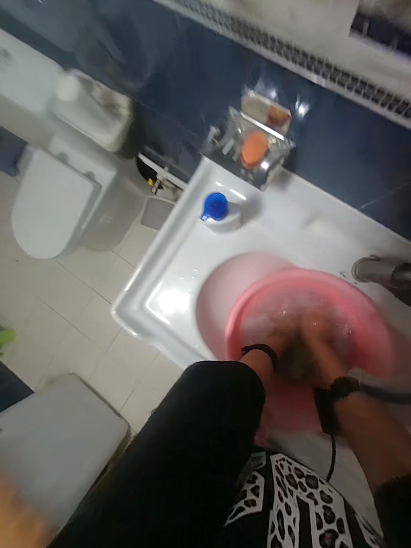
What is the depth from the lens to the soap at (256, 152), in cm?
31.0
